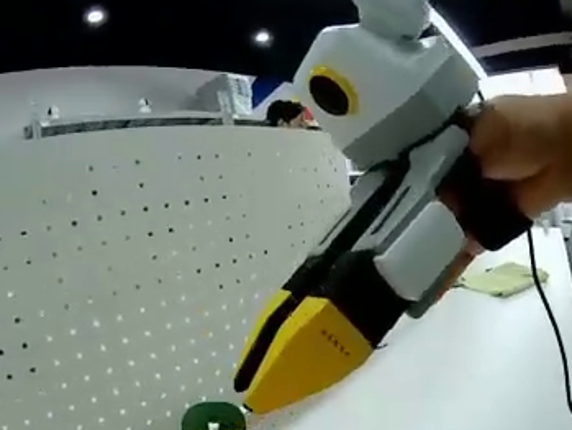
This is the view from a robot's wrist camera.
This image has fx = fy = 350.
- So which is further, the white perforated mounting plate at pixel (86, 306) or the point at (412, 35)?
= white perforated mounting plate at pixel (86, 306)
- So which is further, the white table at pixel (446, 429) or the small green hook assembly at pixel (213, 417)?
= white table
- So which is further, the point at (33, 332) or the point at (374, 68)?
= point at (33, 332)
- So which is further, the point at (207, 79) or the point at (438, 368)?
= point at (207, 79)
